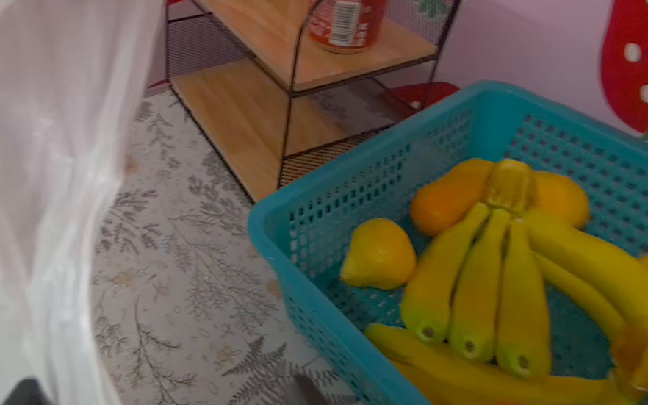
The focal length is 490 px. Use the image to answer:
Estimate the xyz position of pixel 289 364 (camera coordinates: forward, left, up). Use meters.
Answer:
(0.437, 0.034, -0.122)

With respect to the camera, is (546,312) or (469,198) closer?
(546,312)

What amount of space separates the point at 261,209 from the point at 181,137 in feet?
0.85

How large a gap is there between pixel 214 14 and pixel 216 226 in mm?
215

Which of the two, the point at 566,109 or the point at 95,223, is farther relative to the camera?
the point at 566,109

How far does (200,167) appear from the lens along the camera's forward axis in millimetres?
576

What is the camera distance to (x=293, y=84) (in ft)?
1.37

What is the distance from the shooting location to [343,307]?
1.587ft

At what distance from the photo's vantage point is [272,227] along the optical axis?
410 millimetres

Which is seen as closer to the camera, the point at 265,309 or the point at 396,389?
the point at 396,389

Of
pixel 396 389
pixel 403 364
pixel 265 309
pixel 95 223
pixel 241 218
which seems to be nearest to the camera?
pixel 95 223

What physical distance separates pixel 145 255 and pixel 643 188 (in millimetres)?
448

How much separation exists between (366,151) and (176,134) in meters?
0.26

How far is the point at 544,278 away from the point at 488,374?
5.66 inches

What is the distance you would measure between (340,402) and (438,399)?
0.224 ft

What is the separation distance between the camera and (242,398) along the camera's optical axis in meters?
0.41

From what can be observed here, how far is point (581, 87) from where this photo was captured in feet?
1.89

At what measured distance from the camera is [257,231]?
0.39 m

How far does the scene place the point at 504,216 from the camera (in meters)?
0.51

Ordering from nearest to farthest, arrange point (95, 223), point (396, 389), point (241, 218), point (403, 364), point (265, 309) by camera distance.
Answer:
1. point (95, 223)
2. point (396, 389)
3. point (403, 364)
4. point (265, 309)
5. point (241, 218)

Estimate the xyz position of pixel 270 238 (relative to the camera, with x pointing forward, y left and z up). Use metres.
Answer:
(0.382, 0.043, -0.025)

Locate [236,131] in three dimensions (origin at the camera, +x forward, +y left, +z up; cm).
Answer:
(61.4, 10.9, 8.2)

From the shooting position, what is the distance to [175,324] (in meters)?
0.43
